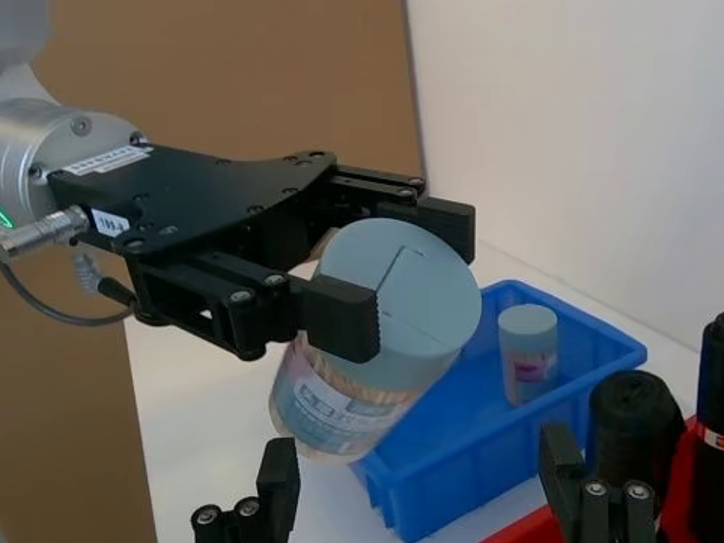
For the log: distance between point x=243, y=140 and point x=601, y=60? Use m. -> 0.475
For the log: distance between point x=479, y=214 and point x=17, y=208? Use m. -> 0.676
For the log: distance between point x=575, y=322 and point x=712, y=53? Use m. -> 0.242
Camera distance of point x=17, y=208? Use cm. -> 23.3
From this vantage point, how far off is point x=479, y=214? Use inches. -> 32.9
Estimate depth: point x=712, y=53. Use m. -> 0.440
